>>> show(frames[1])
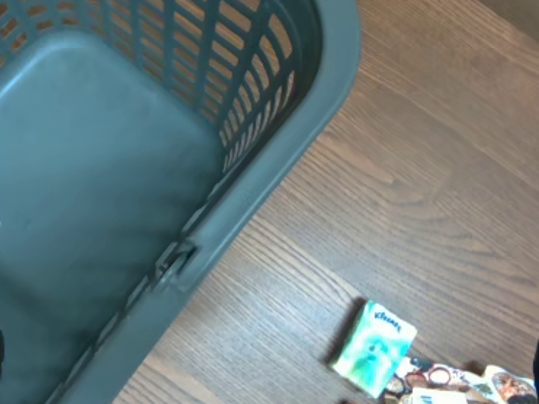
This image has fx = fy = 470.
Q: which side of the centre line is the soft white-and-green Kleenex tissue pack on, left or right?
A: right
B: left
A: A: right
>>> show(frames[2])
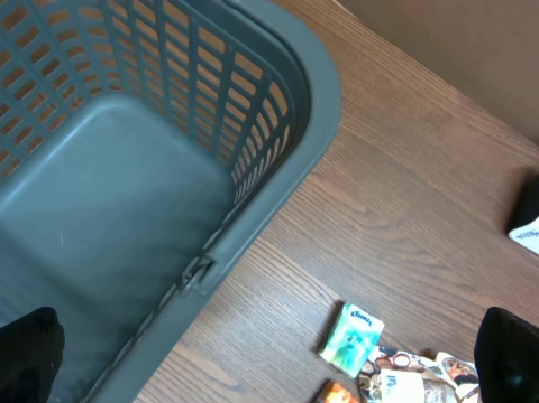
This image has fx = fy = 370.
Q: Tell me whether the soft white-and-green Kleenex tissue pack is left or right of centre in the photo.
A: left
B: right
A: B: right
